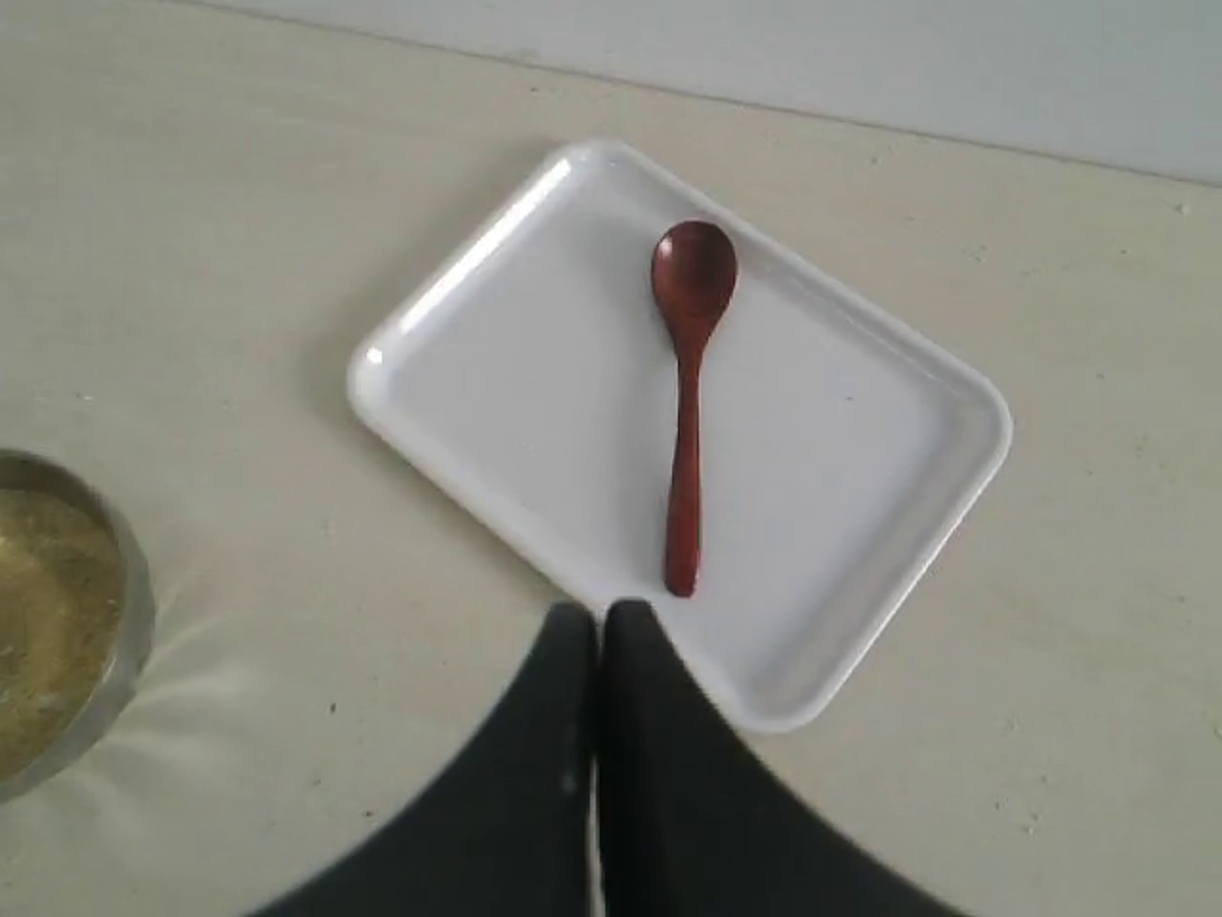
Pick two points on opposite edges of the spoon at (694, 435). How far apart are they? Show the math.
Real size ≈ 17.2 cm
Edge pixels: (694, 220), (694, 589)
Apparent size = 589 − 220 = 369 px
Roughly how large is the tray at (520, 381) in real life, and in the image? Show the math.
Real size ≈ 25.5 cm
Edge pixels: (466, 244), (909, 589)
Apparent size = √((909 − 466)² + (589 − 244)²) = 561 px
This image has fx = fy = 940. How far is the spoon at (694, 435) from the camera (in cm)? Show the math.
Distance = focal length × real size ÷ apparent size = 940 × 17.2 ÷ 369 = 43.8 cm
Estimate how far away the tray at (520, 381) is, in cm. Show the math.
Distance = focal length × real size ÷ apparent size = 940 × 25.5 ÷ 561 = 42.7 cm
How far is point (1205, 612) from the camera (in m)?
0.39
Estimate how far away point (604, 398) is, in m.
0.44
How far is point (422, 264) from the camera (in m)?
0.47
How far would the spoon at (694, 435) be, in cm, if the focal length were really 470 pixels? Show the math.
Distance = focal length × real size ÷ apparent size = 470 × 17.2 ÷ 369 = 21.9 cm
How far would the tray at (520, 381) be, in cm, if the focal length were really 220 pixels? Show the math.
Distance = focal length × real size ÷ apparent size = 220 × 25.5 ÷ 561 = 10.0 cm
